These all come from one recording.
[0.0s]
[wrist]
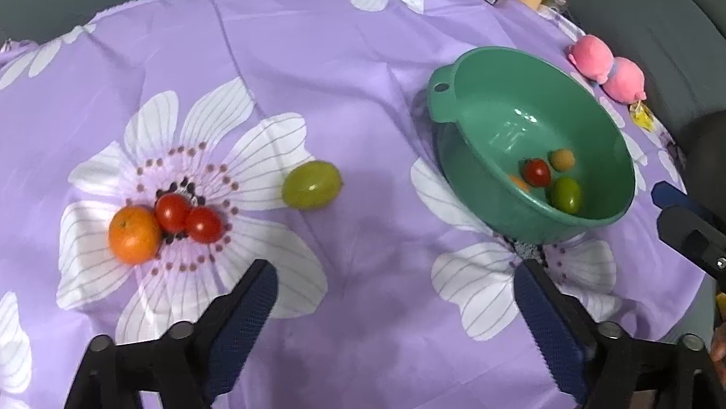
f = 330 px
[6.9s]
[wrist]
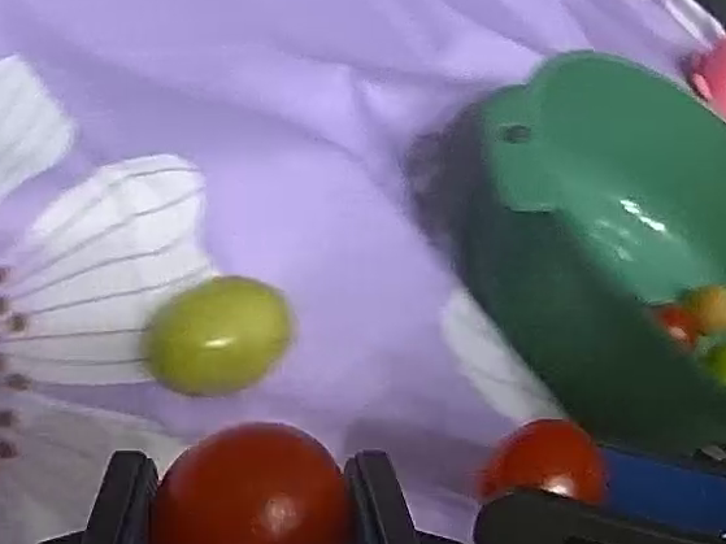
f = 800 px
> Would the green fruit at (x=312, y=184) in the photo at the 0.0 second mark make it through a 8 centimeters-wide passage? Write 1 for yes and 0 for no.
1
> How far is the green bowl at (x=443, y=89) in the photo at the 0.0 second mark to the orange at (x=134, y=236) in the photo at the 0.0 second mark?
approx. 25.4 centimeters
